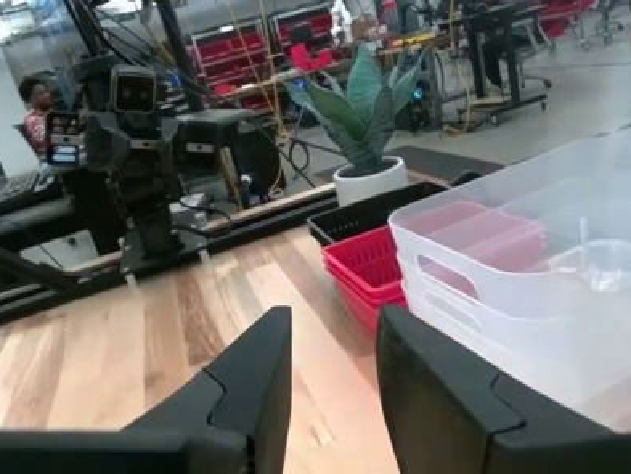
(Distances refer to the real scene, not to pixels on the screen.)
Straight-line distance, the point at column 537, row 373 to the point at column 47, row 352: 0.530 m.
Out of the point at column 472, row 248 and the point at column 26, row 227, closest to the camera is the point at column 472, row 248.
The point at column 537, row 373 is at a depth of 0.276 m.
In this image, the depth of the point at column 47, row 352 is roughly 0.584 m.
